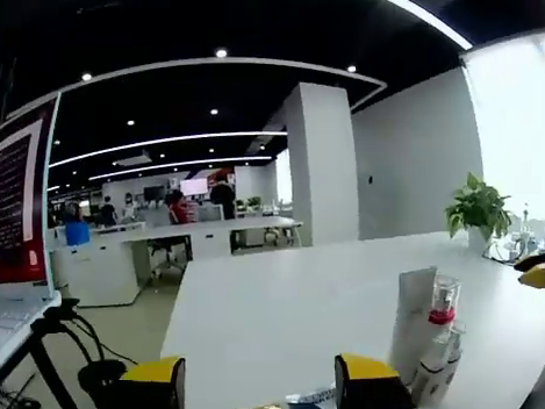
the upright white tube near (x=414, y=310) ↔ the white table near (x=267, y=301) distance:
45 cm
the white table near (x=267, y=301) or the red collar near (x=440, y=317) nearer camera:
the red collar
nearer the camera, the upright white tube near (x=414, y=310) or the surface at (x=230, y=364):
the upright white tube near (x=414, y=310)
distance from the surface at (x=317, y=120) to the red collar near (x=440, y=317):
295 cm
the surface at (x=131, y=189) vs the surface at (x=379, y=187) farther:
the surface at (x=131, y=189)
measured distance the surface at (x=106, y=242) to the surface at (x=230, y=364):
252 cm
z offset the surface at (x=317, y=120) from the surface at (x=229, y=386):
261 cm
the surface at (x=384, y=95) to the surface at (x=229, y=386) straight line:
374 cm
